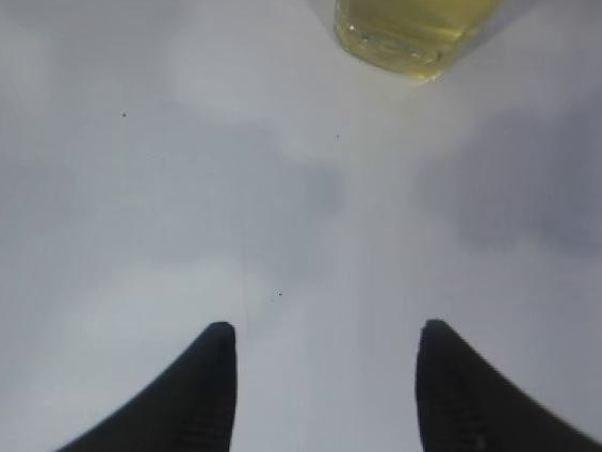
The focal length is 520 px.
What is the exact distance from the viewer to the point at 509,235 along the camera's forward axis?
0.819 ft

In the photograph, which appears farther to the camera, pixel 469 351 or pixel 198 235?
pixel 198 235

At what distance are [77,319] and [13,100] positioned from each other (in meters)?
0.111

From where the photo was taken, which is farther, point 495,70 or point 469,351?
point 495,70

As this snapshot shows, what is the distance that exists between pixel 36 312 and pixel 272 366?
117 millimetres

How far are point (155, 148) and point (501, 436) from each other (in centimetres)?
22.0

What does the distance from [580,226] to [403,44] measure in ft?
0.398

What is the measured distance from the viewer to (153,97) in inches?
10.15

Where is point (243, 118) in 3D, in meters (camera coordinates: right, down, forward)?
(-0.028, -0.052, 0.256)

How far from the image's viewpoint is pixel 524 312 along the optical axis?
25.0 cm

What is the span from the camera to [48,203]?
0.261 meters

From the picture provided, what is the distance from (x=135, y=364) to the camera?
0.259m

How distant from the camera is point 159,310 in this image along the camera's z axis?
0.258m

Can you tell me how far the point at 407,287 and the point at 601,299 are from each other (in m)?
0.092

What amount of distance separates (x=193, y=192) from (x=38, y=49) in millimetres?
102

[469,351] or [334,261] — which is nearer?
[469,351]

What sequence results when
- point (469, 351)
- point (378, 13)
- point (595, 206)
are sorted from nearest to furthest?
point (469, 351) < point (378, 13) < point (595, 206)

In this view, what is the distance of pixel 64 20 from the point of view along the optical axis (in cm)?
26.0

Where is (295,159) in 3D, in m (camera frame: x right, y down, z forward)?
(-0.003, -0.032, 0.255)

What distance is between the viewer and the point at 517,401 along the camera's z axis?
0.084 metres

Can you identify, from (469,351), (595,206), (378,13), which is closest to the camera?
(469,351)

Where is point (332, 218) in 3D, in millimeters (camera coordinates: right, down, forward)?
(16, -4, 254)

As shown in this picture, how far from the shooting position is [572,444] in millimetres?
72
